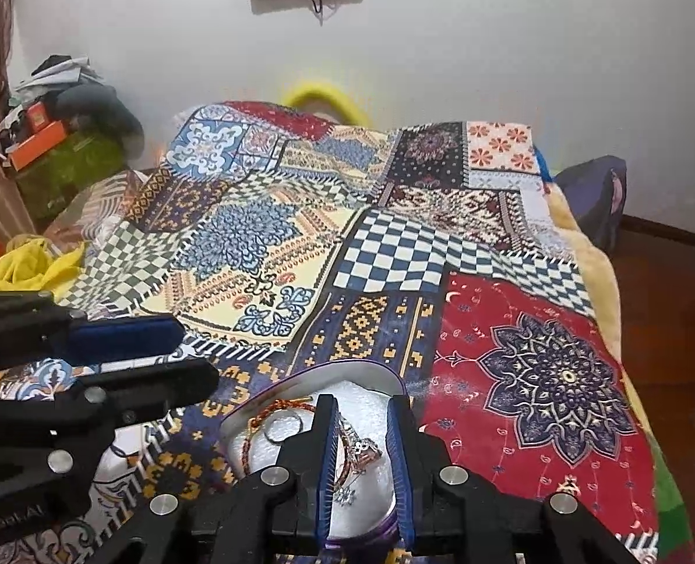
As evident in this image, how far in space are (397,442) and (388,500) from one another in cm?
7.3

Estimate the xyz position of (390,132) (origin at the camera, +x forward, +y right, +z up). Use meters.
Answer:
(0.719, 0.088, 0.321)

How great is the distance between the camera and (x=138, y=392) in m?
0.10

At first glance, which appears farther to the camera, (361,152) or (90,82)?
(90,82)

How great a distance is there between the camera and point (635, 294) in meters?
1.07

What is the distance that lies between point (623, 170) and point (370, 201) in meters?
1.08

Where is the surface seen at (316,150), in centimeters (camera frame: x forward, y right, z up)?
(61.1, -5.5, 23.5)

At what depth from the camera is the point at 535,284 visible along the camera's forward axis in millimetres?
314

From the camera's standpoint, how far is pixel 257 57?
1.19 metres

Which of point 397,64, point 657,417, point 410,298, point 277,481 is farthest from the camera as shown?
point 397,64

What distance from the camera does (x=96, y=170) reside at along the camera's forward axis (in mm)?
1323

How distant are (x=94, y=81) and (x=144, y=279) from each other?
1.61 meters

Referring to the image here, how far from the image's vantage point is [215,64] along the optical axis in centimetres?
121.8

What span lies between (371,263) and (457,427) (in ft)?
0.52

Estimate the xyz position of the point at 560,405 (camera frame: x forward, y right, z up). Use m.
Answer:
(0.176, 0.126, -0.070)

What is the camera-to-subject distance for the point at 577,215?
1.07 metres

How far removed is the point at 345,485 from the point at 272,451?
0.04 meters

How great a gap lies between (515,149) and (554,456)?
22.56 inches

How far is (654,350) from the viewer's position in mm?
885

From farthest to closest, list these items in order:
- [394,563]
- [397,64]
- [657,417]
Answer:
[397,64], [657,417], [394,563]

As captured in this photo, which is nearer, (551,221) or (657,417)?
(551,221)

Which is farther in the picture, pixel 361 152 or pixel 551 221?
pixel 361 152

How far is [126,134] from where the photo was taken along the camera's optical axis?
1438 mm
